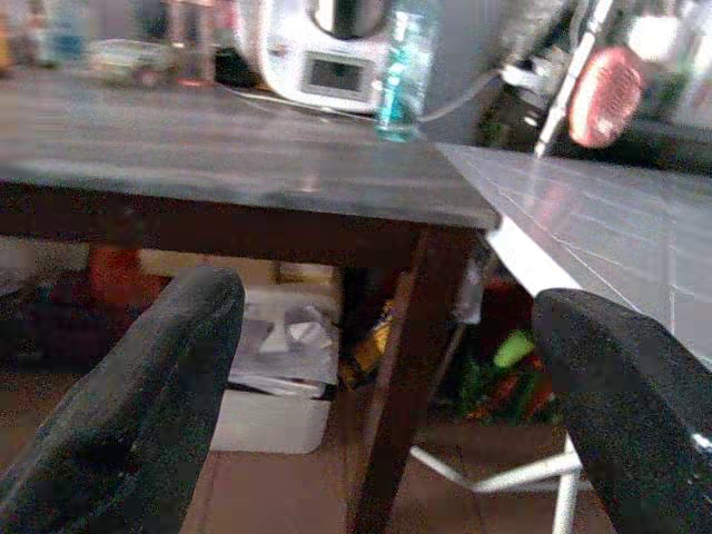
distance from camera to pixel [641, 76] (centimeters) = 72.5
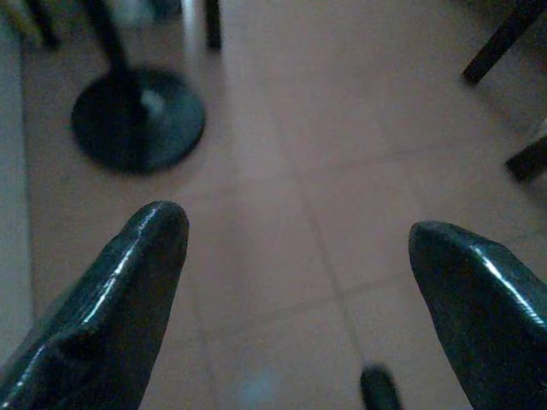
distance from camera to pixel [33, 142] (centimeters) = 79.3
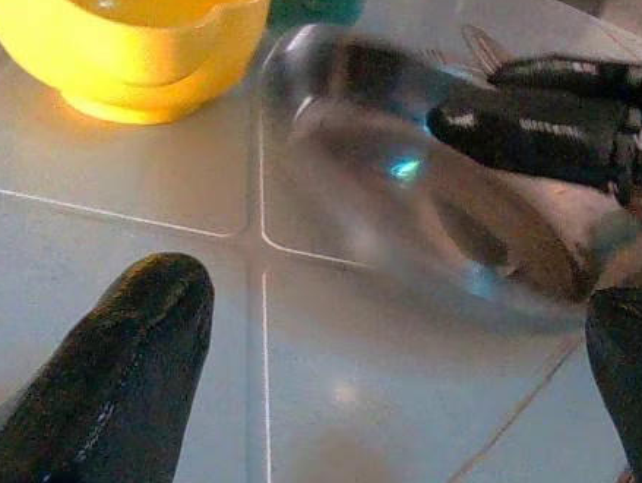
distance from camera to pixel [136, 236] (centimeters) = 19.5
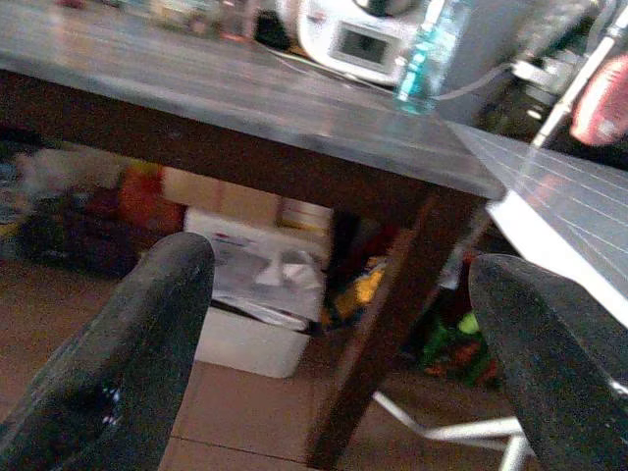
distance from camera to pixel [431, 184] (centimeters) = 48.0
